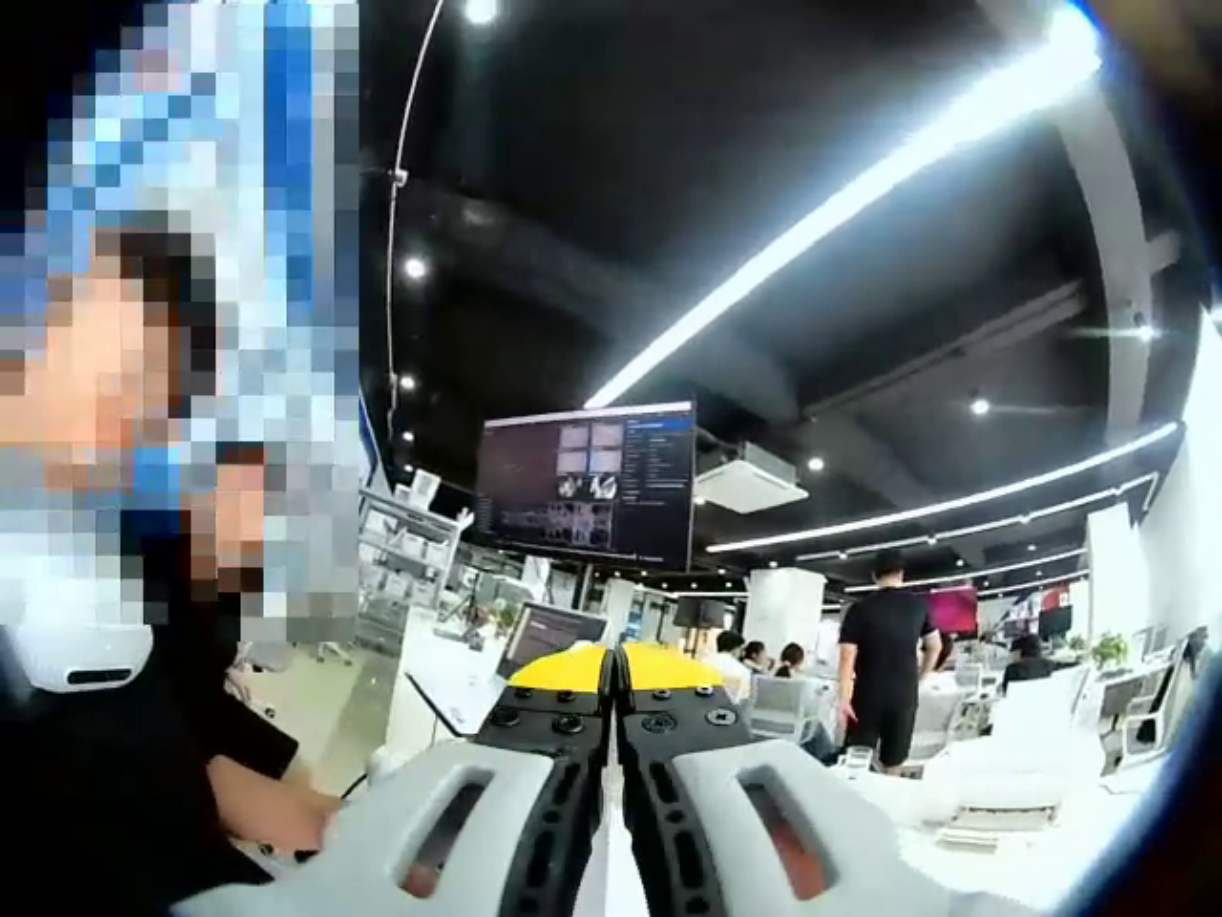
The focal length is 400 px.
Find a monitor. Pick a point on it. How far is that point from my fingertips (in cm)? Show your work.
Where the fingertips would meet: at (646, 627), depth: about 12.8 cm
Monitor: at (579, 482), depth: about 90.9 cm
Ahead = object depth - fingertip depth = 90.9 - 12.8 = 78.1 cm
Right of the fingertips: about -8.7 cm
Down from the fingertips: about -1.3 cm
Straight-line distance = sqrt(ahead^2 + right^2 + down^2) = sqrt(78.1^2 + (-8.7)^2 + (-1.3)^2) = 78.6 cm
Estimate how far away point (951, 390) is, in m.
2.167
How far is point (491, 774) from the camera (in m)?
0.047
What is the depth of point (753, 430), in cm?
328.9
